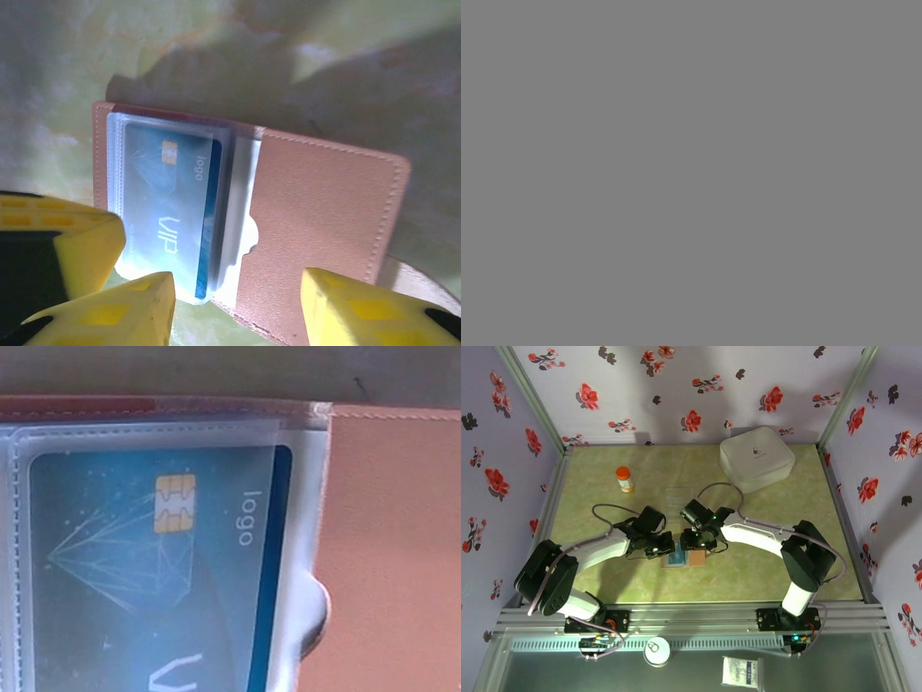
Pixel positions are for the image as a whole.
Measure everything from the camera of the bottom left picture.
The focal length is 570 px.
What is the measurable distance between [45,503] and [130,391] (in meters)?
0.031

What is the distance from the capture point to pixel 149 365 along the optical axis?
0.369 feet

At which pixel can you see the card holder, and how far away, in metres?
[421, 576], 0.155 metres

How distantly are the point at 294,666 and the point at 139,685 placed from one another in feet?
0.151

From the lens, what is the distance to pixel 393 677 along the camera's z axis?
0.162m

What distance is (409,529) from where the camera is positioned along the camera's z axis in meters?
0.149

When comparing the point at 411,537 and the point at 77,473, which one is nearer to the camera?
the point at 77,473

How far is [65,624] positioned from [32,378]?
45mm

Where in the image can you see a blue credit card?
[147,576]

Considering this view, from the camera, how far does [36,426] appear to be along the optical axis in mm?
90

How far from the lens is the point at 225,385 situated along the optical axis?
0.125m

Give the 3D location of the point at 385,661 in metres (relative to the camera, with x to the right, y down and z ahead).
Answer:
(0.042, 0.039, 0.159)

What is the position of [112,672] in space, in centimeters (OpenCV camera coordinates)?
(-2.3, 3.0, 10.9)

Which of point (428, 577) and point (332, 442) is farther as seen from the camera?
point (428, 577)

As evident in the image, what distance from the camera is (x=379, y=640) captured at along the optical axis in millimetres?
155

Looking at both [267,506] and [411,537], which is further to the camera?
[411,537]

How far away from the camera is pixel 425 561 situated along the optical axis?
0.155 meters

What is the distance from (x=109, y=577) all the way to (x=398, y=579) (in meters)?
0.082

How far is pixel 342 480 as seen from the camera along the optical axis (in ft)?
0.443
